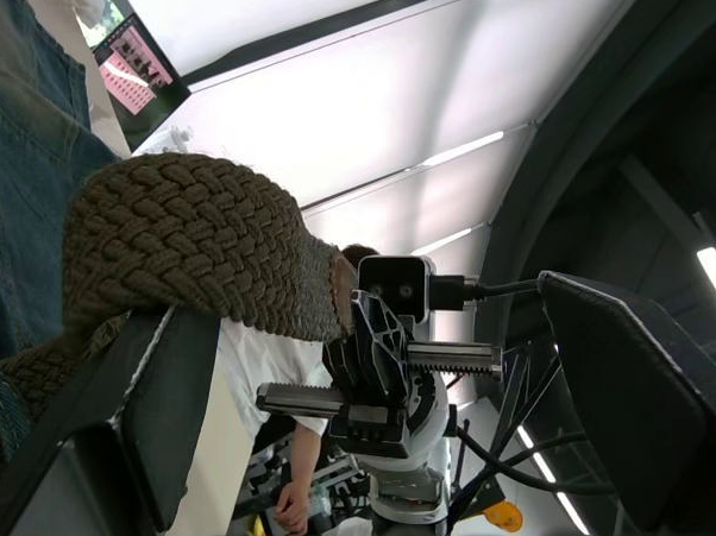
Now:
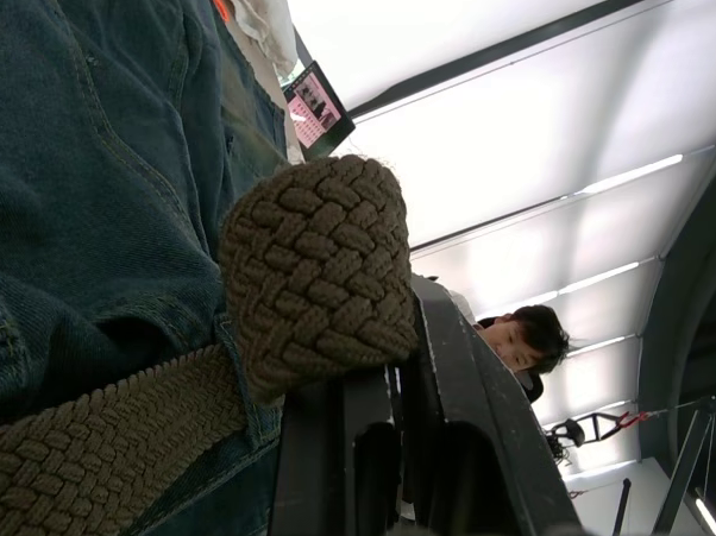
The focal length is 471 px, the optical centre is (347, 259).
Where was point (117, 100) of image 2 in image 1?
out of view
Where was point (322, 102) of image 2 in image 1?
[148, 62]
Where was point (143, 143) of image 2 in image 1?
out of view
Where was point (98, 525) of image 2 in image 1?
out of view
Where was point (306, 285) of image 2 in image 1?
moved
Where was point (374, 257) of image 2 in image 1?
moved
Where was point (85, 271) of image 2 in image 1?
out of view
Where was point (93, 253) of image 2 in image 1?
out of view
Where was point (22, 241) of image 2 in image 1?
out of view
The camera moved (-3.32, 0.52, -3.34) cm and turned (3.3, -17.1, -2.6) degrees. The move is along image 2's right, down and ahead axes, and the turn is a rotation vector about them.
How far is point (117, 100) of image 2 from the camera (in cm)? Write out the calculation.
In image 1: out of view, so can't triangulate
Depth: about 23.6 cm
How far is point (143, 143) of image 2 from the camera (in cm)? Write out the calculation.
In image 1: out of view, so can't triangulate
Depth: about 24.6 cm
